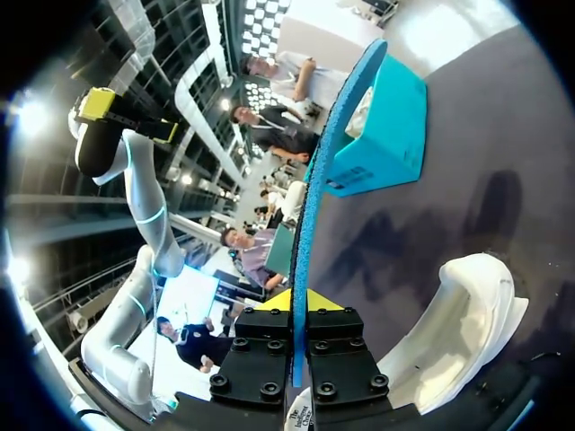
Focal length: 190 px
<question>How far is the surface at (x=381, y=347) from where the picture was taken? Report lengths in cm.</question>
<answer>22.4 cm</answer>
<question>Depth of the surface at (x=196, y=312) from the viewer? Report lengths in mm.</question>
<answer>1793 mm</answer>
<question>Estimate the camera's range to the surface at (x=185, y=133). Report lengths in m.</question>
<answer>4.591 m</answer>
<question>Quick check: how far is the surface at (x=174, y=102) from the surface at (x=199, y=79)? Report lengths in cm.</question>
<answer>118.9 cm</answer>
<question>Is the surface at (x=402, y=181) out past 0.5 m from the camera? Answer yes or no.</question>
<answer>no</answer>
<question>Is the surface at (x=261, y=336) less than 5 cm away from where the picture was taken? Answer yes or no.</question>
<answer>no</answer>
